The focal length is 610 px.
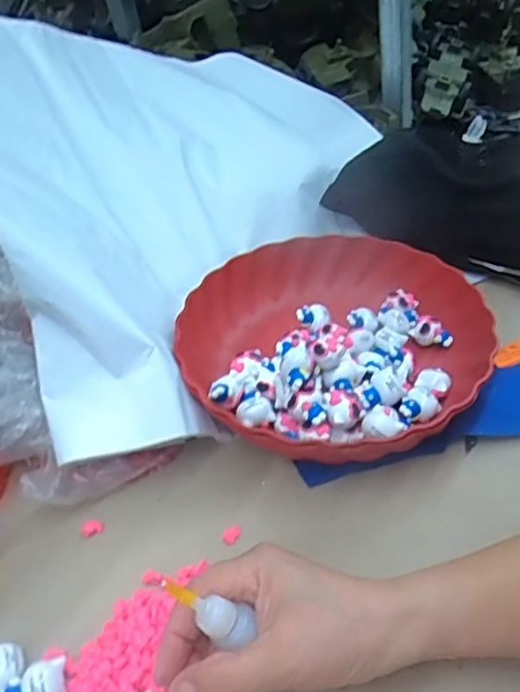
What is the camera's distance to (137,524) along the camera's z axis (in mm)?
434

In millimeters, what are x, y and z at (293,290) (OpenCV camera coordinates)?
(33, -52, 572)

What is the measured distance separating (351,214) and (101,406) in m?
0.353

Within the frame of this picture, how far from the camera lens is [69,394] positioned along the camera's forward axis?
1.459 feet

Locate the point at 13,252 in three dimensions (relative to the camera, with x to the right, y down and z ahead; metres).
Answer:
(-0.166, -0.064, 0.441)

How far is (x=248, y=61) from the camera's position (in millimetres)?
795

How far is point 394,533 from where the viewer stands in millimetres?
391

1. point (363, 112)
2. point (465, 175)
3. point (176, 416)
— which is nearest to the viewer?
point (176, 416)

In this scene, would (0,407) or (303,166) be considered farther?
(303,166)

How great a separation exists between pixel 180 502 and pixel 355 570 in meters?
0.135

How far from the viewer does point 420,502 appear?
0.401 meters

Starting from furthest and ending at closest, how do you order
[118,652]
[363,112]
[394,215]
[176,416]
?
1. [363,112]
2. [394,215]
3. [176,416]
4. [118,652]

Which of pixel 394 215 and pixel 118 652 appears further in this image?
pixel 394 215

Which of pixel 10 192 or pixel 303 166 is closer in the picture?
pixel 10 192

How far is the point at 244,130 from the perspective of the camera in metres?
0.682

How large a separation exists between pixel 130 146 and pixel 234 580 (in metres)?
0.456

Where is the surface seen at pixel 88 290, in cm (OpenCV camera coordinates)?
(-11.7, -3.8, 44.4)

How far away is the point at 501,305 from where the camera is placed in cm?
55.0

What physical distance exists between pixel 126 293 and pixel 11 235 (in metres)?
0.088

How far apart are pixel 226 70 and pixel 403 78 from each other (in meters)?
0.226

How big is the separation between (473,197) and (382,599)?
1.311ft

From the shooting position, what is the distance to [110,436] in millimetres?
429

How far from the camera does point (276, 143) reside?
0.681m
